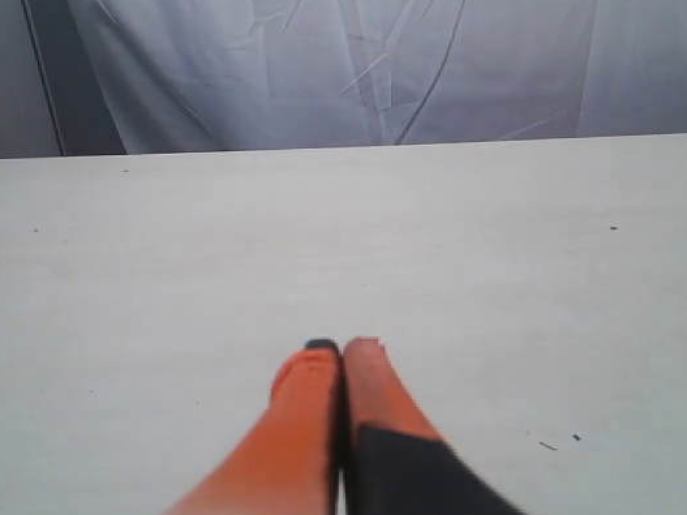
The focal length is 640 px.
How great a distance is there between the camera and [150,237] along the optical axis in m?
0.540

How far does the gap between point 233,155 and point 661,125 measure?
0.566 metres

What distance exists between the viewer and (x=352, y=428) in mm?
95

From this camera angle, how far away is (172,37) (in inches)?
31.91

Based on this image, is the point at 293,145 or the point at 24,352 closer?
the point at 24,352

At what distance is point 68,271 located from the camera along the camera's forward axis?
0.499m

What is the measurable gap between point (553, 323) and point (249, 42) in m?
0.530

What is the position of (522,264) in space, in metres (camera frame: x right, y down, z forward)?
(0.138, 0.005, 0.501)

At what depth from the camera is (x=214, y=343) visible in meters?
0.426

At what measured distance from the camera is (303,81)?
31.70 inches

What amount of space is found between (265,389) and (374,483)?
32.4 cm

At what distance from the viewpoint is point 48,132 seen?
0.974 metres

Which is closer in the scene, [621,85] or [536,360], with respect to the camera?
[536,360]

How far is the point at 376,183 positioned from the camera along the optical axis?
2.041 ft

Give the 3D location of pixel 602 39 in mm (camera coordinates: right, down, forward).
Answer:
(317, -267, 779)

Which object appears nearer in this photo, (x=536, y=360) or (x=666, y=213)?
(x=536, y=360)

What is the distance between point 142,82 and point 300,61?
0.245 m
